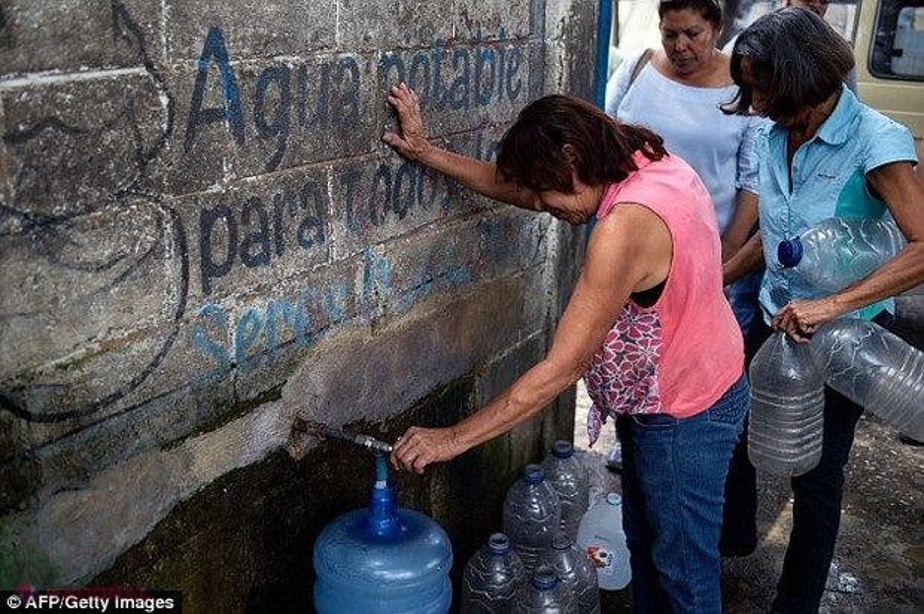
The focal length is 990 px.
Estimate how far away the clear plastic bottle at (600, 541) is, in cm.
399.0
